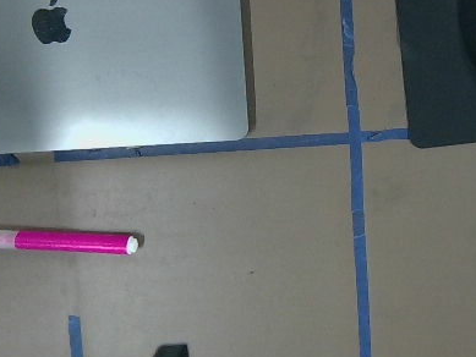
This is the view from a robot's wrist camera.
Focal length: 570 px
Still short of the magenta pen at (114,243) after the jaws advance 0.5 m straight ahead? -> No
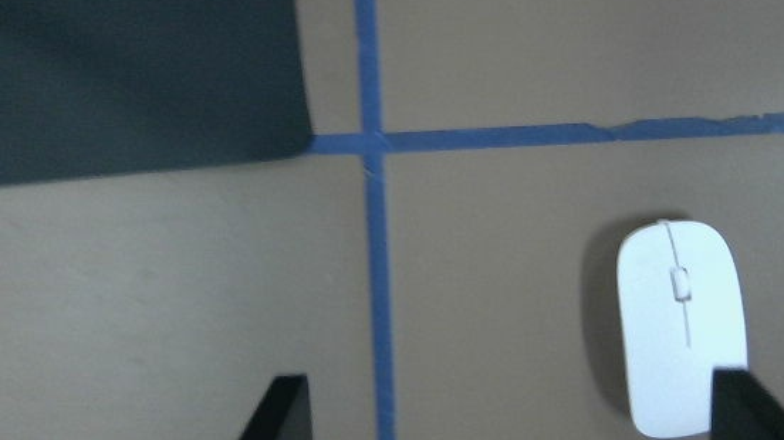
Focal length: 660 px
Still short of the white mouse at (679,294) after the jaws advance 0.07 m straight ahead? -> Yes
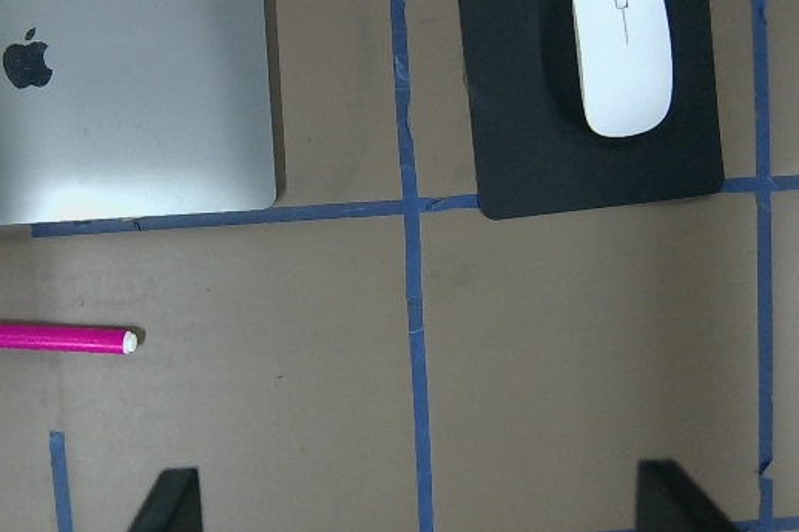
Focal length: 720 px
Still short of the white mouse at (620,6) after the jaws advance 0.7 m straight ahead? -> No
